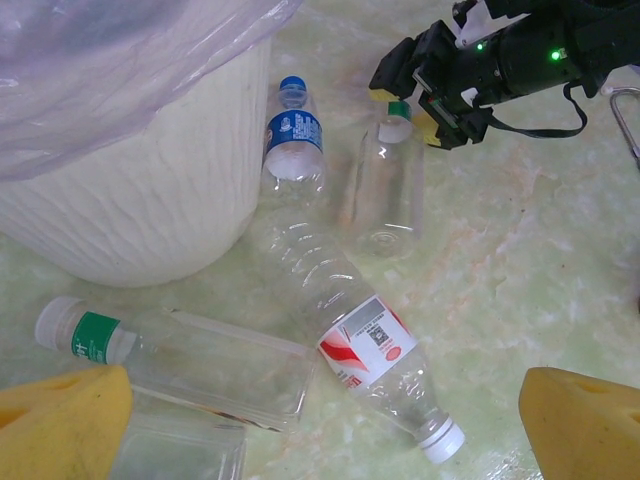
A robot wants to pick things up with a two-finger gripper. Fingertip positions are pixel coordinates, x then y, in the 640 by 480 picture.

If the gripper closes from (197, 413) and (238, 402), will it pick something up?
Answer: No

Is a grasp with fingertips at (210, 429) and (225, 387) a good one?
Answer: Yes

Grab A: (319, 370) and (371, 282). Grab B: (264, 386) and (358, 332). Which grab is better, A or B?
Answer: A

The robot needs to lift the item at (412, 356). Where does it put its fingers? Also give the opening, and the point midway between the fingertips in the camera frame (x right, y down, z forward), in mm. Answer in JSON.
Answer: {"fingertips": [[299, 342], [381, 292]], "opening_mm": 81, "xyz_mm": [18, 63, 322]}

